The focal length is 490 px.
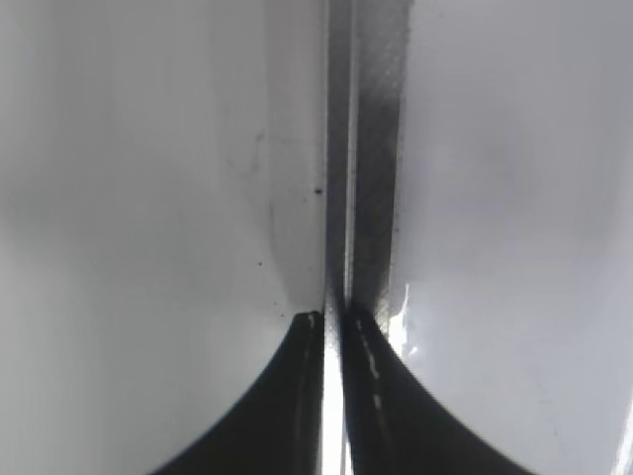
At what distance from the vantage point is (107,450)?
5.34 inches

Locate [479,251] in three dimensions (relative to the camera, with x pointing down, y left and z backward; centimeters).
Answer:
(0.7, -3.9, -11.7)

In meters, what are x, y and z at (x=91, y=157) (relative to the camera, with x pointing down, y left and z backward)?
(-0.014, 0.051, -0.111)

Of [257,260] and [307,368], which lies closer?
[307,368]

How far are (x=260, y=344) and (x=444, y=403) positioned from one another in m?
0.051

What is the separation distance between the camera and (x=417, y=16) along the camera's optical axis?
3.90 inches

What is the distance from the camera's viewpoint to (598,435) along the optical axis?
13.4 centimetres

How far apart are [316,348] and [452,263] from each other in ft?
0.131

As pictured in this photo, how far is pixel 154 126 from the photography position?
4.32 inches

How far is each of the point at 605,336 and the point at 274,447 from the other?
97 millimetres

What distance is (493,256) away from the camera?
11.7 cm

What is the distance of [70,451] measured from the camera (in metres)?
0.136

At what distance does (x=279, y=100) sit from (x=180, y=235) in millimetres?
40

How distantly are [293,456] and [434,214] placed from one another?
2.60 inches

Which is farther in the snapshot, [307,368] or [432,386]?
[432,386]

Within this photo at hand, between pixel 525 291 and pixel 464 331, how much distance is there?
0.018 m

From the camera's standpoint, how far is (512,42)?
0.100 m

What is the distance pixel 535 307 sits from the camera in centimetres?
12.2

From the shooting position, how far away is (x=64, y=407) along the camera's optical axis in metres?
0.129

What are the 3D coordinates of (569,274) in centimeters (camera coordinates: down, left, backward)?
(1.3, -6.1, -11.9)
